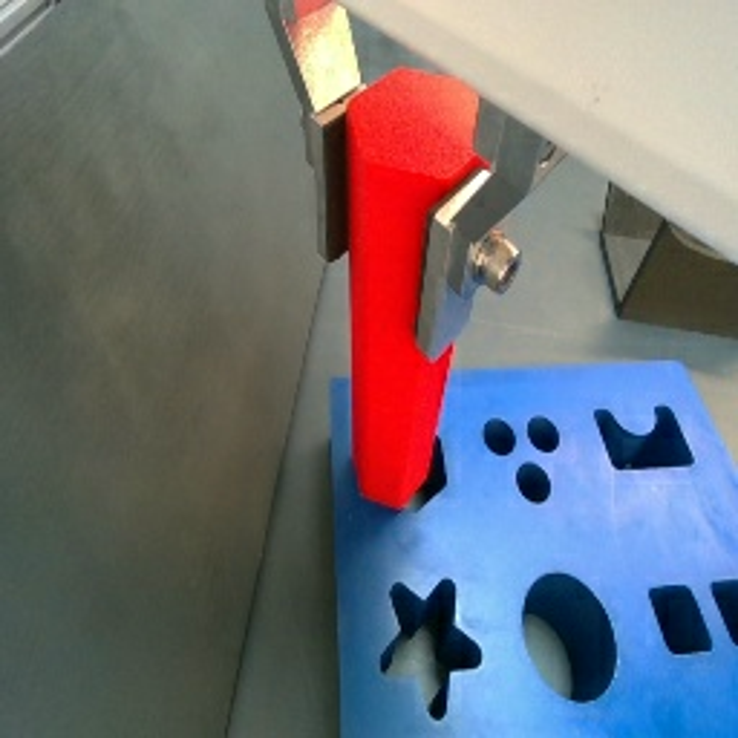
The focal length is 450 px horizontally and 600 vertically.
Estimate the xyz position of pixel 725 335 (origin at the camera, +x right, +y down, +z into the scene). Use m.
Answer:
(0.302, -0.023, 0.370)

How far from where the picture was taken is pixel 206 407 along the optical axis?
0.26 meters

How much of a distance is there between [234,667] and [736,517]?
27.3 centimetres

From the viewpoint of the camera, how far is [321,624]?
0.26 meters

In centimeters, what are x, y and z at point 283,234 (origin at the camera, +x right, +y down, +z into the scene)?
(-5.9, -7.9, 34.7)

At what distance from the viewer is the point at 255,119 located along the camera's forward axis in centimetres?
35.1

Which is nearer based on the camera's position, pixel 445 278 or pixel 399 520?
pixel 445 278

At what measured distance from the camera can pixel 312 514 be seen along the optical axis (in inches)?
11.24

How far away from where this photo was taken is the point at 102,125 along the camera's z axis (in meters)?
0.24

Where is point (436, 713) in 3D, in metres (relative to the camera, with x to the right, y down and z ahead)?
(0.037, 0.123, 0.216)

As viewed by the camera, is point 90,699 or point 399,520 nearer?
point 90,699

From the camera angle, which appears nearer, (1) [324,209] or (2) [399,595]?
(1) [324,209]

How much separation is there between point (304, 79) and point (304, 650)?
8.48 inches

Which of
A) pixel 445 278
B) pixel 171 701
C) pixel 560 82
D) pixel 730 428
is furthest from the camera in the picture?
pixel 730 428

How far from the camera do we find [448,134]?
4.84 inches

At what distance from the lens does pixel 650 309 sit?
14.43 inches

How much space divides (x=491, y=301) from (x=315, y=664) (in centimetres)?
25.3

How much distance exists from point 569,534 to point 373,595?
10.5cm

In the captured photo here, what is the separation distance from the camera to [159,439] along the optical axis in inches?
9.03

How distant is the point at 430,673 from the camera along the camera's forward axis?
241mm

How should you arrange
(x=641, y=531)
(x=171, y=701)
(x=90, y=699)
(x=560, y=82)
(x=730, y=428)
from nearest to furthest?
(x=560, y=82)
(x=90, y=699)
(x=171, y=701)
(x=641, y=531)
(x=730, y=428)

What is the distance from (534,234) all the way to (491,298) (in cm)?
8.6

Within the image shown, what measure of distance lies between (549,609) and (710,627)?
71 millimetres
